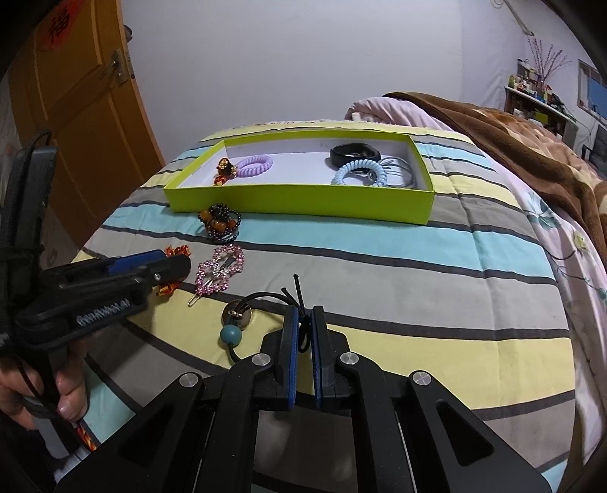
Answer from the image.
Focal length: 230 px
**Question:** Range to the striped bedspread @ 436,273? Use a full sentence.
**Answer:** The distance between the lens and the striped bedspread @ 436,273 is 14.7 cm.

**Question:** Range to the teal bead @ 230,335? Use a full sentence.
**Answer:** The distance between the lens and the teal bead @ 230,335 is 12.8 cm.

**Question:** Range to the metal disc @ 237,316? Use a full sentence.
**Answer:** The distance between the lens and the metal disc @ 237,316 is 13.9 cm.

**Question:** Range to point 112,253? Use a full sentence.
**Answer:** The distance between the lens and point 112,253 is 21.9 cm.

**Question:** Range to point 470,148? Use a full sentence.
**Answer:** The distance between the lens and point 470,148 is 28.8 cm.

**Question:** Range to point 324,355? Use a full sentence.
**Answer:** The distance between the lens and point 324,355 is 7.8 cm.

